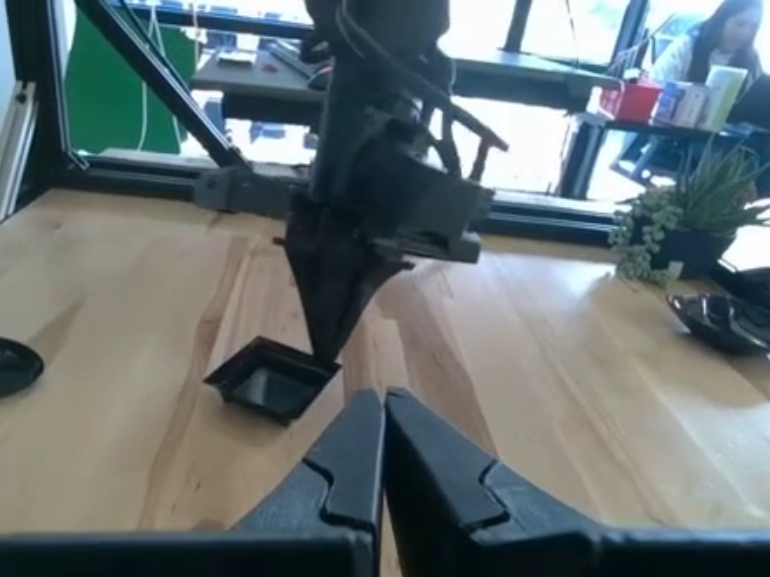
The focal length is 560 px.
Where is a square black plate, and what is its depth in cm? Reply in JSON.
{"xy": [270, 380], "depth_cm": 35.1}
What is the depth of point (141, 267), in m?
0.479
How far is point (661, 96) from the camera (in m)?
2.200
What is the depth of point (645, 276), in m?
0.587
